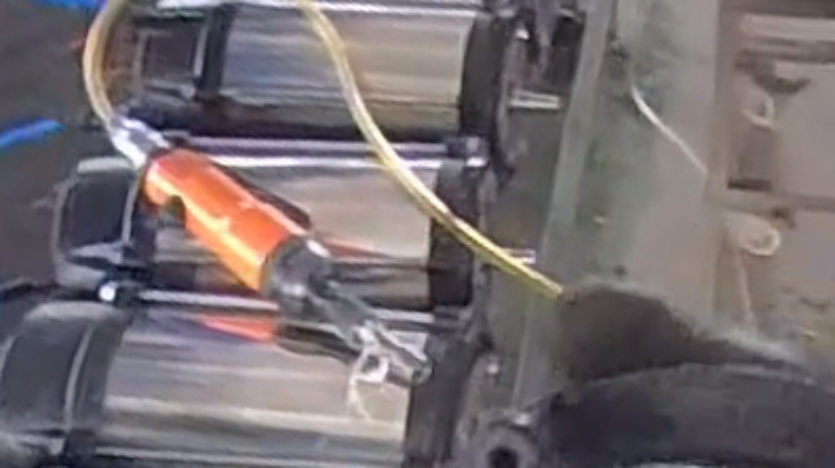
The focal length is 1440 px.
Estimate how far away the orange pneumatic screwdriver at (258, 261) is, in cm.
81.0
